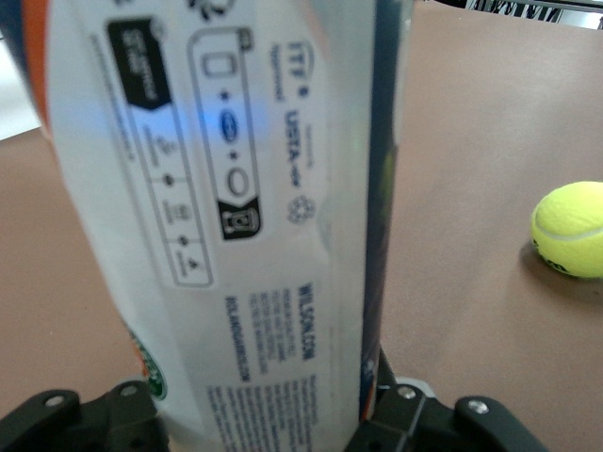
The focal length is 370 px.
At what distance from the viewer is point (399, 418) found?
99 mm

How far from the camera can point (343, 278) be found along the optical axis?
7.1cm

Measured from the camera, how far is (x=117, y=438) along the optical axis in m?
0.086

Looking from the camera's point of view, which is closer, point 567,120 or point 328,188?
point 328,188

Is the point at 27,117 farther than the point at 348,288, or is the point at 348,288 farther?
the point at 27,117

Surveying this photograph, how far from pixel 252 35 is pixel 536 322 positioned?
26.2 centimetres

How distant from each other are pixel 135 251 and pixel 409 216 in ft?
0.912

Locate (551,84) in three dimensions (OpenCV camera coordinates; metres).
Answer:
(0.376, -0.222, 0.551)

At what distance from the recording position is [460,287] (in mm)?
258

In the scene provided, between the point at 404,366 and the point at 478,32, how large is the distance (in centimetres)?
80.5

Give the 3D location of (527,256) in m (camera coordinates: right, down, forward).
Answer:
(0.173, 0.021, 0.281)

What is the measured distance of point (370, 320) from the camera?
0.083 metres

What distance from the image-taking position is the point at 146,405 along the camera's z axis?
0.105 meters

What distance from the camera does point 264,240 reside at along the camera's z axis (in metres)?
0.061

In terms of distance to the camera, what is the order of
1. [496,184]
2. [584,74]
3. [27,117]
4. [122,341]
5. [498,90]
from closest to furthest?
[122,341], [496,184], [27,117], [498,90], [584,74]

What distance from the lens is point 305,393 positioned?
0.271 feet

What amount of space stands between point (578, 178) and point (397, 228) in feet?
0.699
